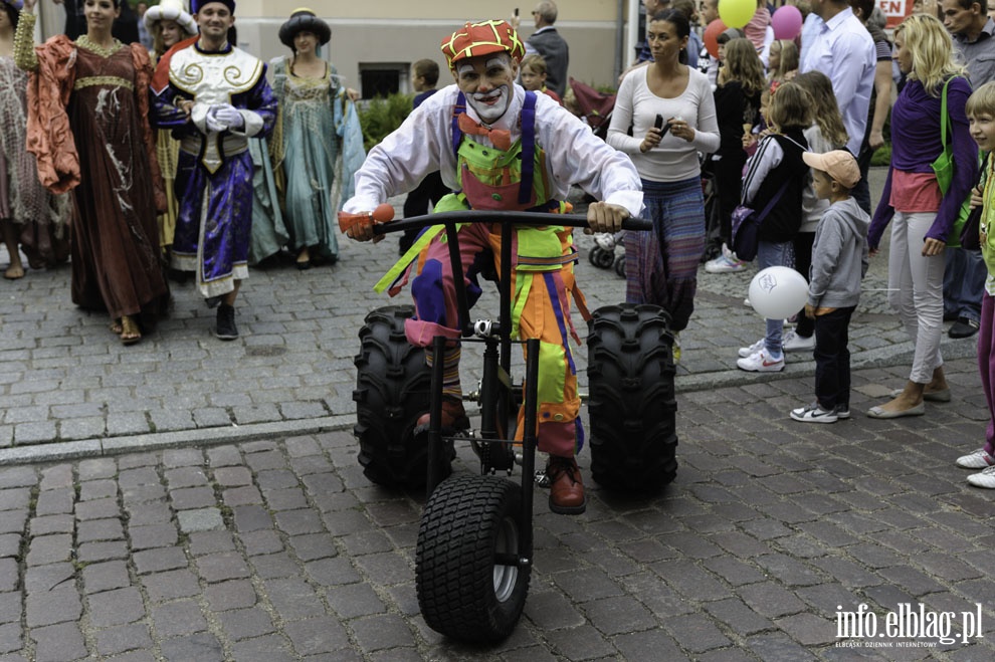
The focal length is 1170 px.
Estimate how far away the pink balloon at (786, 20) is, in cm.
1103.9
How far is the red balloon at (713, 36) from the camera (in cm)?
1035.9
